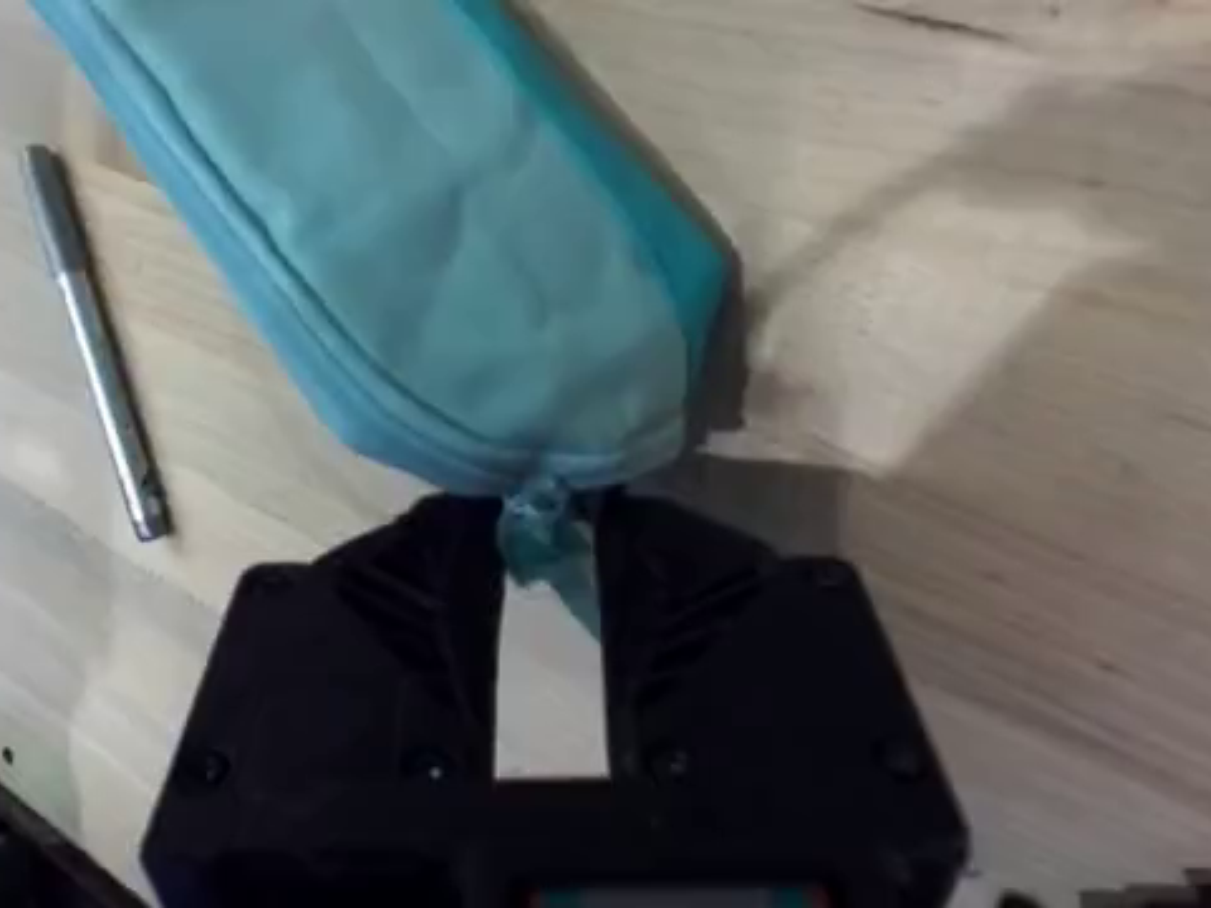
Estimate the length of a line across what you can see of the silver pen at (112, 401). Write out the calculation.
Physical span ~ 14.0 cm
Edges: (35, 148), (155, 538)
Span in the image = sqrt((155 - 35)**2 + (538 - 148)**2) = 408 px
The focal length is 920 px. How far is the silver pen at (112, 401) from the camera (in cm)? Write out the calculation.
Distance = focal length * physical span / span in the image = 920 * 14.0 / 408 = 31.6 cm
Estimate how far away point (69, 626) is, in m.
0.371
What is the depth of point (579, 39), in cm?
22.5
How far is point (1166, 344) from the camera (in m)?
0.180
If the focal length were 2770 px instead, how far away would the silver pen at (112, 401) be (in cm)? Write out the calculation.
Distance = focal length * physical span / span in the image = 2770 * 14.0 / 408 = 95.0 cm
